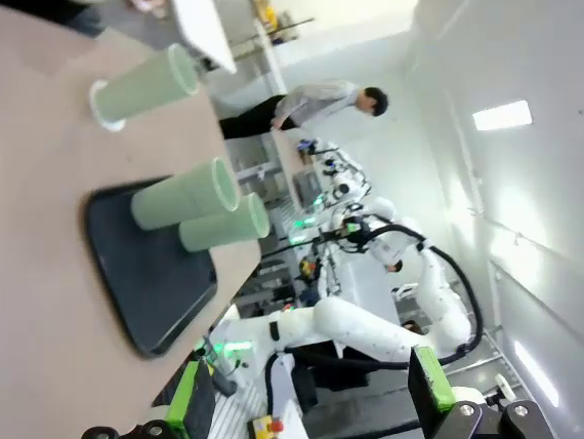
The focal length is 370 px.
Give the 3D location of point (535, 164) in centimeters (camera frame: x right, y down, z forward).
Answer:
(198.4, -45.5, 257.7)

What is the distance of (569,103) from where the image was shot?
1.949 meters

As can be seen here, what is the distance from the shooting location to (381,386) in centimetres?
382.5

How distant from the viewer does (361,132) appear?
204.91 inches

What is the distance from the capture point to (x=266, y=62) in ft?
11.494

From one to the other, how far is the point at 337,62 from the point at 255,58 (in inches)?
37.95

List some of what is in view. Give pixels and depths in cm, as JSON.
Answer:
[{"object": "white disc", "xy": [113, 125], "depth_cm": 57.2}]

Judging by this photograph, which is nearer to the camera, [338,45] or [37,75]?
[37,75]

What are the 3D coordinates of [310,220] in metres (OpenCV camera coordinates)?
(0.141, 0.004, 2.775)

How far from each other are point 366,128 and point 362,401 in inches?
142.95

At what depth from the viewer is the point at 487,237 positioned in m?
3.813

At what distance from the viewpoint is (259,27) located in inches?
134.16

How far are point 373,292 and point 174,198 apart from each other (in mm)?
2150

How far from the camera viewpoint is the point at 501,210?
337.3 cm

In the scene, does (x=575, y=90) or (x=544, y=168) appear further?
(x=544, y=168)

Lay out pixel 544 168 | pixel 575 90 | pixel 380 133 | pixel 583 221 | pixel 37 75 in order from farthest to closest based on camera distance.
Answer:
pixel 380 133
pixel 544 168
pixel 583 221
pixel 575 90
pixel 37 75

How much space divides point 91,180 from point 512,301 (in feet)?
13.341

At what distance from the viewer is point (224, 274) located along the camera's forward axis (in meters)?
0.865
